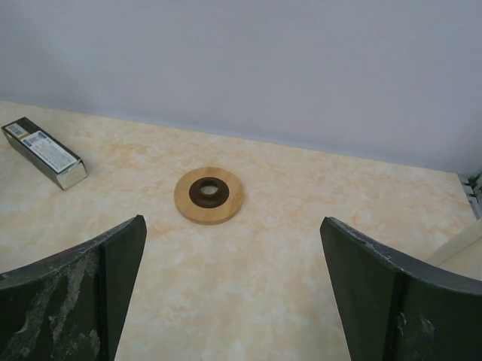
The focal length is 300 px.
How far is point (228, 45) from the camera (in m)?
0.506
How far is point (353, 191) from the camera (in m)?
0.552
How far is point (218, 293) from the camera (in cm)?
41.2
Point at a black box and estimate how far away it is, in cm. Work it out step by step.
Location: (56, 161)
Edge pixels: (34, 164), (54, 139)
Size in pixels = sqrt((54 - 34)**2 + (164 - 139)**2) = 32 px
Real size ~ 5.6 cm
Depth = focal length * real size / size in pixels = 300 * 5.6 / 32 = 52.5 cm
